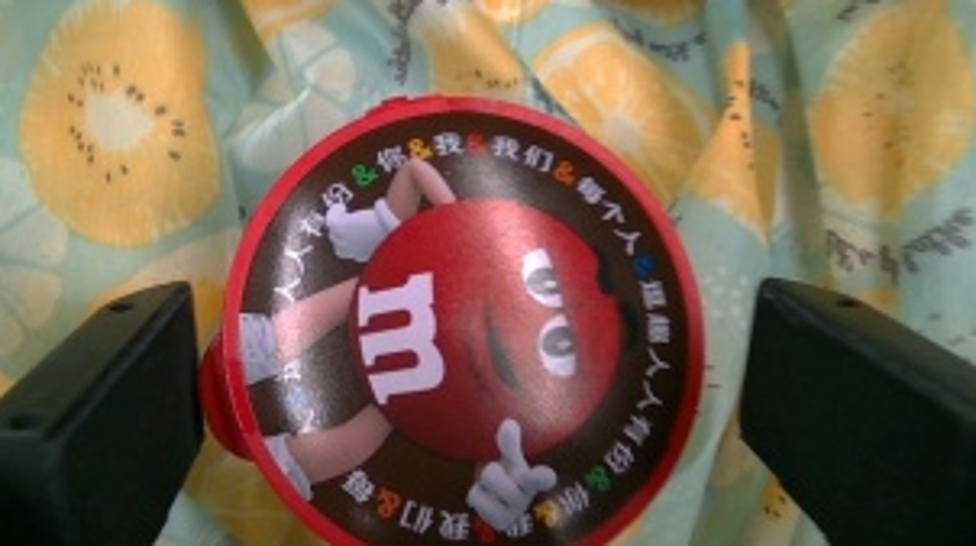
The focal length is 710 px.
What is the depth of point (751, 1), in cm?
16.7
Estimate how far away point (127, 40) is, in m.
0.13
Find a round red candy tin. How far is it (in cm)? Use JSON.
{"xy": [450, 379], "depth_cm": 8.8}
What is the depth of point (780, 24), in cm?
16.6
